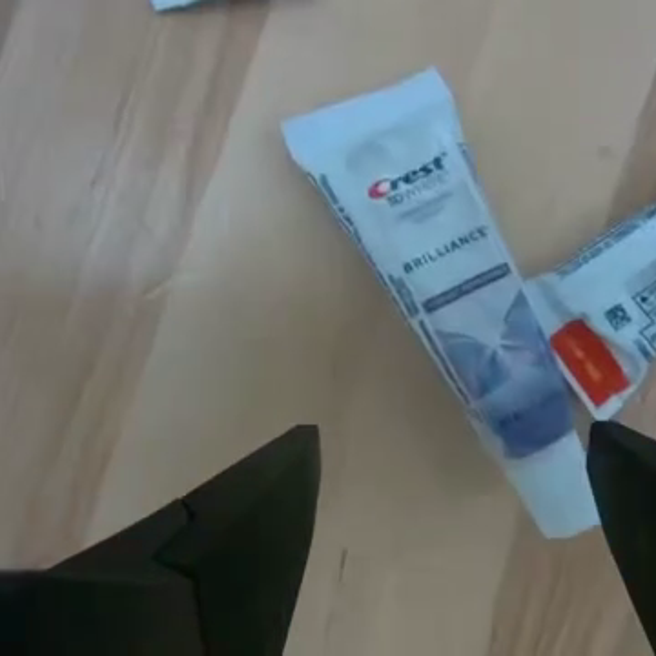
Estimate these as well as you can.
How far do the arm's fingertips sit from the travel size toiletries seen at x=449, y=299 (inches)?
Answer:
1.1
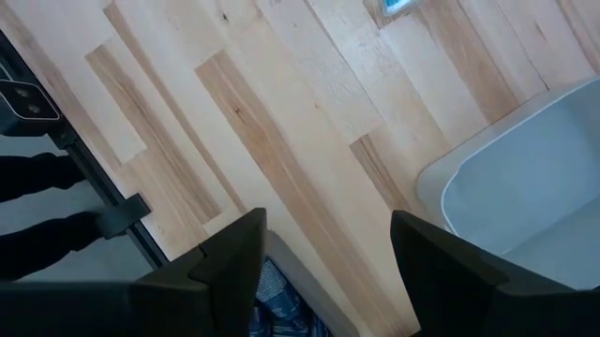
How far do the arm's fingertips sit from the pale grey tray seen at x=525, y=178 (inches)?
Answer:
11.8
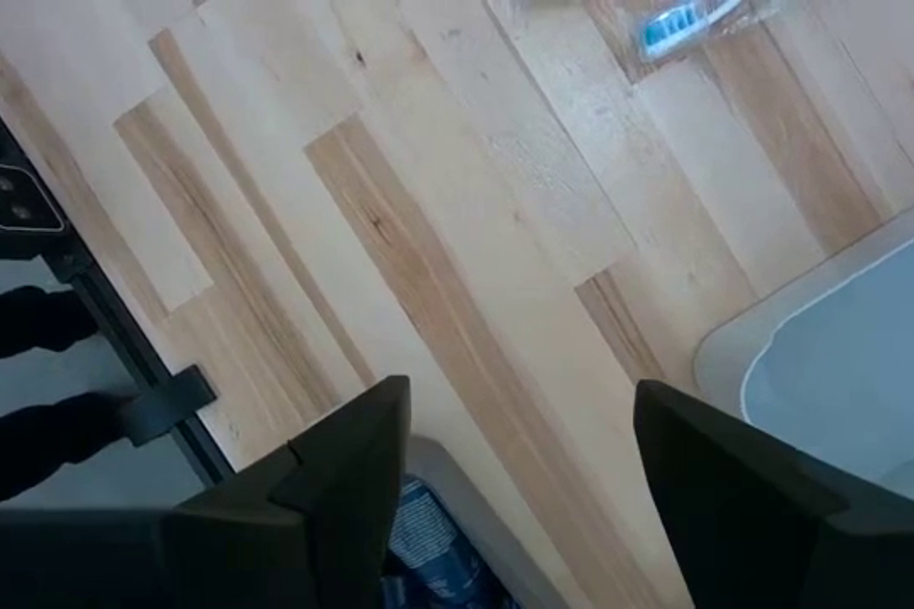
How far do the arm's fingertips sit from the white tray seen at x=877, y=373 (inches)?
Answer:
11.8
